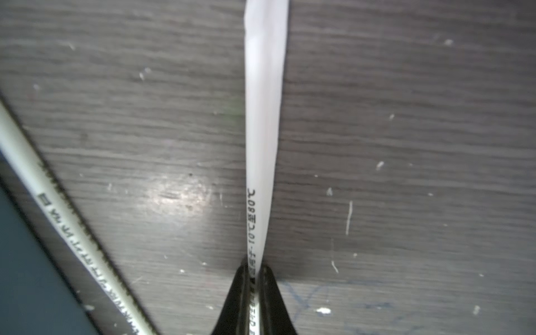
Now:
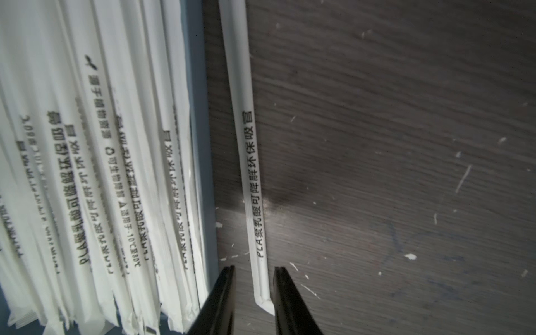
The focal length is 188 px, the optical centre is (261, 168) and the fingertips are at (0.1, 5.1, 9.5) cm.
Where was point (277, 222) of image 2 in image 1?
[151, 296]
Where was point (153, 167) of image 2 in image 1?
out of view
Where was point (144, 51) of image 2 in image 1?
out of view
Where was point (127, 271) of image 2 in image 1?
out of view
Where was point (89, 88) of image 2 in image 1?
out of view
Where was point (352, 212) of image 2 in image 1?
[230, 274]
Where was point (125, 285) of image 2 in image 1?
out of view
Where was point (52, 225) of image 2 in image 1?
out of view
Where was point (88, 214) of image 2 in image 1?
out of view
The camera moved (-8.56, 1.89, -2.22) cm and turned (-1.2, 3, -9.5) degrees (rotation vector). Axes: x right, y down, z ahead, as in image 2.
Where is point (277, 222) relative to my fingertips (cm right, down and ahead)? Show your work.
In image 1: (151, 296)
Lens distortion: small
With the camera's turn undone = (151, 296) rotated by (1.2, -3, 9.5) degrees = (119, 274)
Disparity in x = 119 - 277 = -158 px
Pixels from centre = 119 - 261 = -142 px
Depth = (focal length * move right - pixels from centre * move ahead) / disparity = (188 * (-8.56) - (-142) * (-2.22)) / (-158) = (-1609.28 - 315.24) / (-158) = -1924.52 / (-158) = 12.2 cm
Right of the camera ~ 1.0 cm
Down from the camera ~ 3.3 cm
Offset = (right, down, depth) - fingertips = (1.0, 3.3, 12.2) - (0.1, 5.1, 9.5) = (0.9, -1.8, 2.7) cm
Is that point where the fingertips would close? no
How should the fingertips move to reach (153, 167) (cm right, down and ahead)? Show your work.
In image 1: out of view, so can't triangulate
Estimated depth ~ 10.2 cm
Right of the camera = (x - centre x) * depth / focal length = (153 - 261) * 10.2 / 188 = -5.9 cm
Down from the camera = (y - centre y) * depth / focal length = (167 - 168) * 10.2 / 188 = -0.1 cm
Offset = (right, down, depth) - fingertips = (-5.9, -0.1, 10.2) - (0.1, 5.1, 9.5) = (-6.0, -5.2, 0.7) cm
Is that point where the fingertips would close? no
